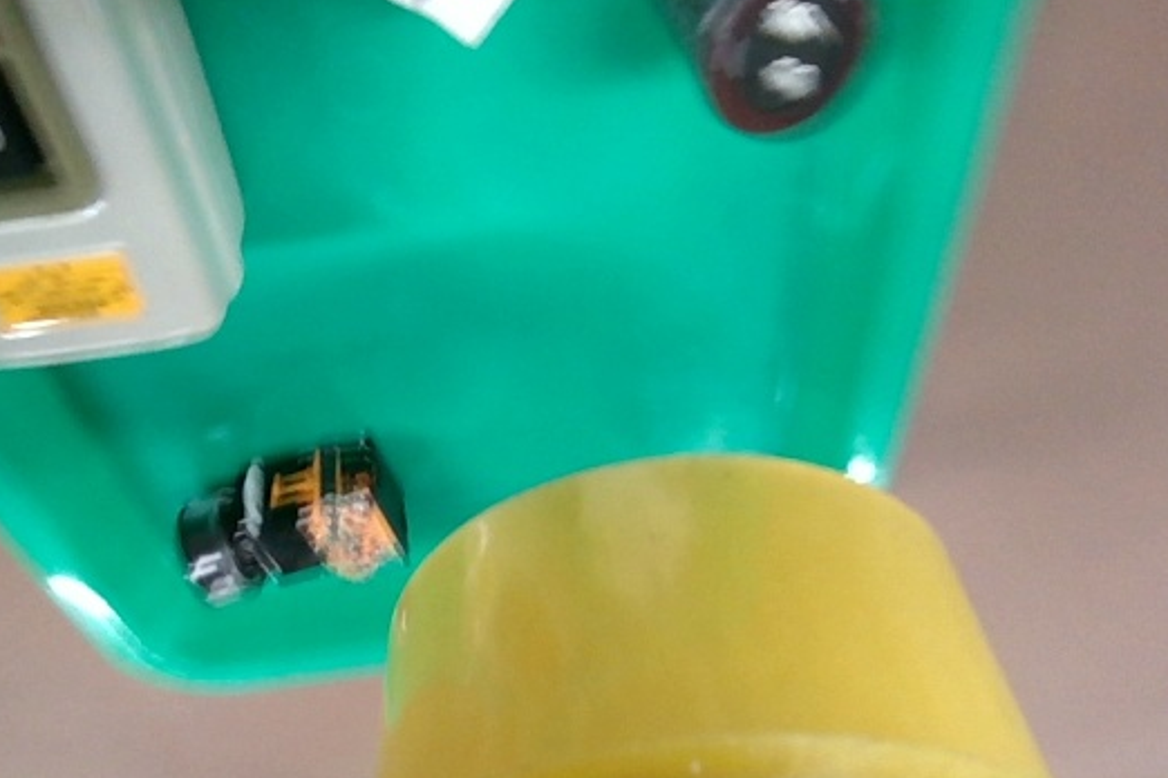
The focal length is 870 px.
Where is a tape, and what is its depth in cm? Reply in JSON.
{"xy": [703, 680], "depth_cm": 10.3}
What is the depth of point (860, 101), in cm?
19.6
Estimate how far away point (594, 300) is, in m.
0.24
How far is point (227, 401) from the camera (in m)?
0.26
